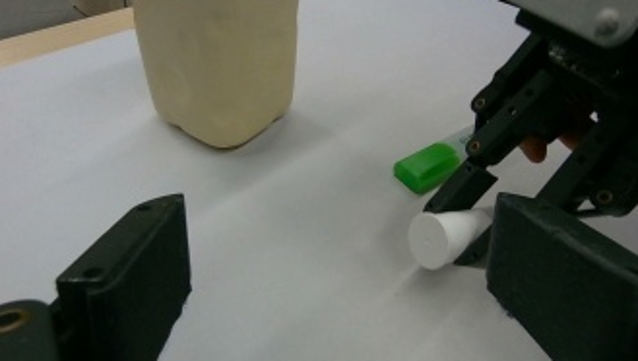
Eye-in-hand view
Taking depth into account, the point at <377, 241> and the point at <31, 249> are 20 cm apart.
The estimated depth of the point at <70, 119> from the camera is 31 cm.
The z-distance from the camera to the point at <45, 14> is 188 cm.
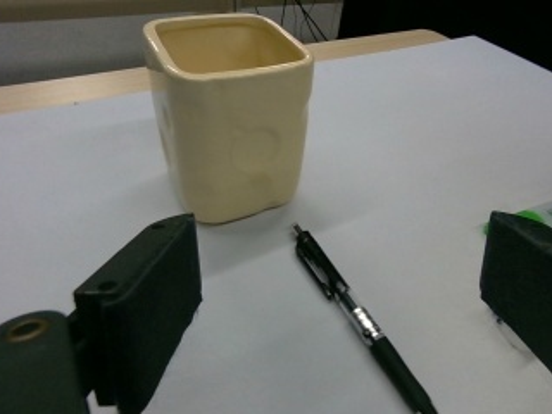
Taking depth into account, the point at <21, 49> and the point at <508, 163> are 228 cm apart.
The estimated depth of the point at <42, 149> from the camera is 32 cm.
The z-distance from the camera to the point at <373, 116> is 40 cm.
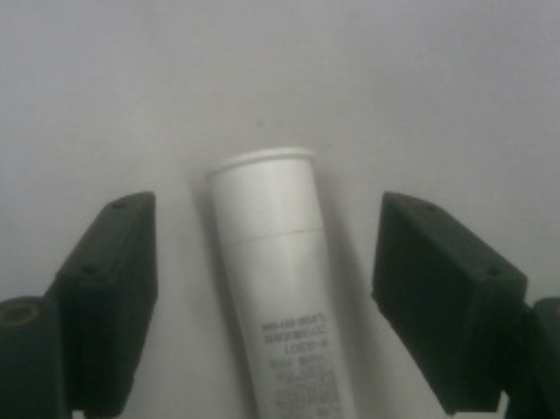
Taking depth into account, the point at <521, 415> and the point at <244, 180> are 6 cm apart.
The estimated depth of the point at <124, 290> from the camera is 7 cm.
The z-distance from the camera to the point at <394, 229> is 9 cm.
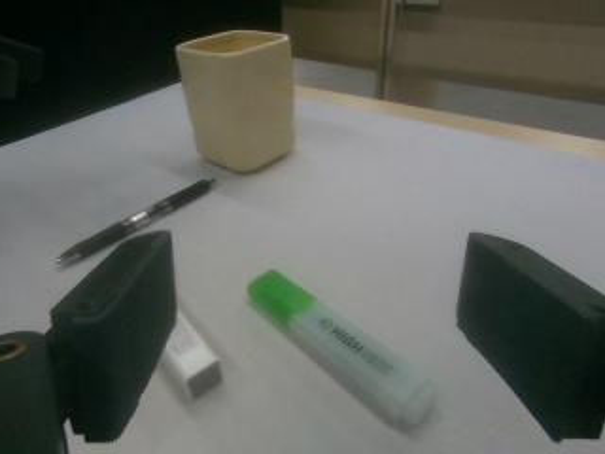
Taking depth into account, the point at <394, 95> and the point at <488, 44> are 45 cm apart.
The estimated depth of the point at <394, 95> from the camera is 188 cm.
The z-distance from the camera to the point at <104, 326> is 6 cm.
